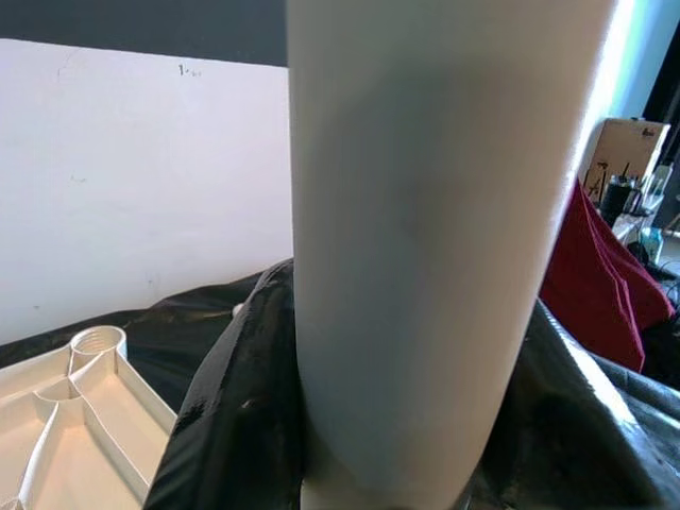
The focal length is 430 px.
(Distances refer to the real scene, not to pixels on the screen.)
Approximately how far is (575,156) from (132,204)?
690 mm

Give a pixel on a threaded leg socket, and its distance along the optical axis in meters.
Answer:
[95, 343], 0.547 meters

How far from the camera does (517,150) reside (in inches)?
2.14

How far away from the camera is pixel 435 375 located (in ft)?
0.178

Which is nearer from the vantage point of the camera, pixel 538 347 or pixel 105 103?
pixel 538 347

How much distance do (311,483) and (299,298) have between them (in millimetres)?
32

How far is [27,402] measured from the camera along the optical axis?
17.12 inches

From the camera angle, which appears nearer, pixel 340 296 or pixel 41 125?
pixel 340 296

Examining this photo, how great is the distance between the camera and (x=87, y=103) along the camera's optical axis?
0.560m

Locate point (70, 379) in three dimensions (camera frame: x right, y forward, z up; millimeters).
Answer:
(-293, 461, -137)

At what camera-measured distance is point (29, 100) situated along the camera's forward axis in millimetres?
513

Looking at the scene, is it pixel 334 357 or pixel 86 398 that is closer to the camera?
pixel 334 357

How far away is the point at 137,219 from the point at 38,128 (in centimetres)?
18.0

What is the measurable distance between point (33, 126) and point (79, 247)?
0.556ft

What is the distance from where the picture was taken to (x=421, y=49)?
5.0 cm

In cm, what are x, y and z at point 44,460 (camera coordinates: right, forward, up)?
(-26.8, 38.4, -18.7)

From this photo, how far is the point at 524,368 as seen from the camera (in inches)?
2.32

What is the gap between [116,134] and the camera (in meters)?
0.600

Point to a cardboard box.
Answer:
(626, 149)

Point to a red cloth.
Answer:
(600, 275)
